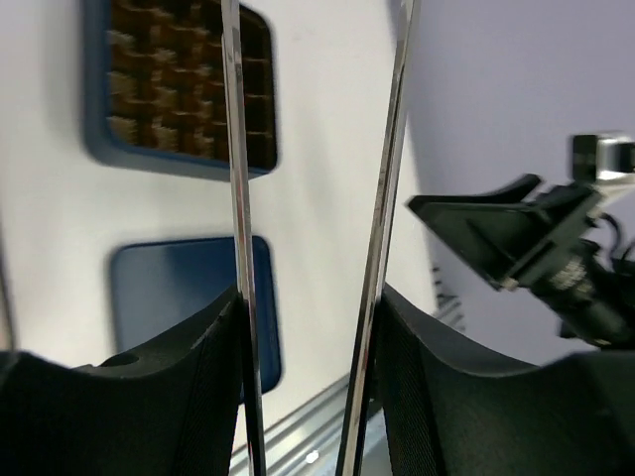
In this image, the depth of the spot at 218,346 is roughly 9.4 centimeters.
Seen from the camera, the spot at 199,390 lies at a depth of 7.7 centimeters.
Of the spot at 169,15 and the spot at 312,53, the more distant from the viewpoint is the spot at 312,53.
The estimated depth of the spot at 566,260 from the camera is 30.7 centimeters.
